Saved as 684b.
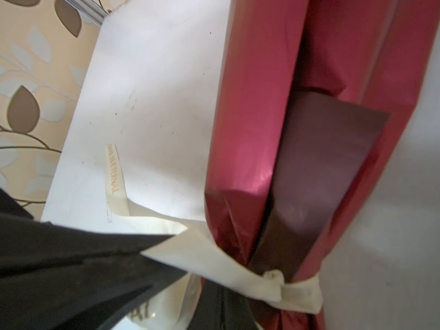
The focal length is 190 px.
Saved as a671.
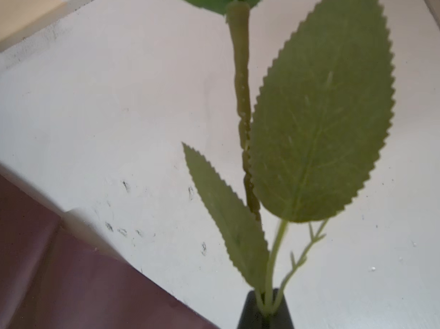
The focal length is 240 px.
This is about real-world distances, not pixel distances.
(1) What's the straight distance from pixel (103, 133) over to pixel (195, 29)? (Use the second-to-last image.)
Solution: Around 25.1 cm.
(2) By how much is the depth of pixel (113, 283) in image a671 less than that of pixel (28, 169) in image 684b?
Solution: 27.4 cm.
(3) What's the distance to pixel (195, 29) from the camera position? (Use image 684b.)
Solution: Around 25.2 cm.
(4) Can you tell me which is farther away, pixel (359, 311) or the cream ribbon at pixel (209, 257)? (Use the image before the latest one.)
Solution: Pixel (359, 311).
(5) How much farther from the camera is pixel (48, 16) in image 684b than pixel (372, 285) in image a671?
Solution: 33.2 cm.
